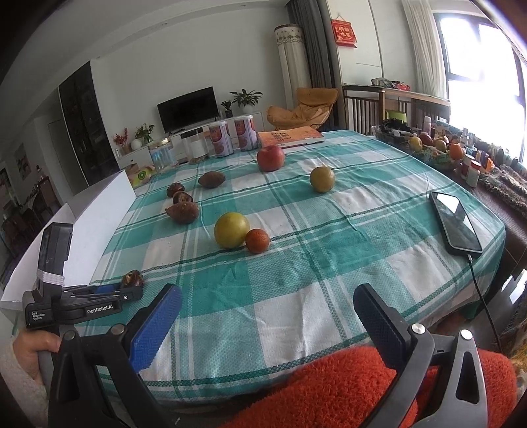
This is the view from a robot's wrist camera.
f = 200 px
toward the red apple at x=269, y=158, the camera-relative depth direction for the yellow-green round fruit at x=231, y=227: farther
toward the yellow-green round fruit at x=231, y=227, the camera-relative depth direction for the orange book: closer
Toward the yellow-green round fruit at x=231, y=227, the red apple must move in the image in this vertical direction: down.
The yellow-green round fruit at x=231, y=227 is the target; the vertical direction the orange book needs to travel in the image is down.
